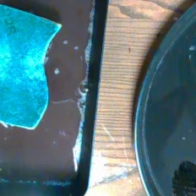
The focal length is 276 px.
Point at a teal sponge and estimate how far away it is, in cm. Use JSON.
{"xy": [17, 64], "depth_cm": 28.4}
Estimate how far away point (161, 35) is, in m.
0.321
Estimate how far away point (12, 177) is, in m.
0.318
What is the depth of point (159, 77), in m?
0.319
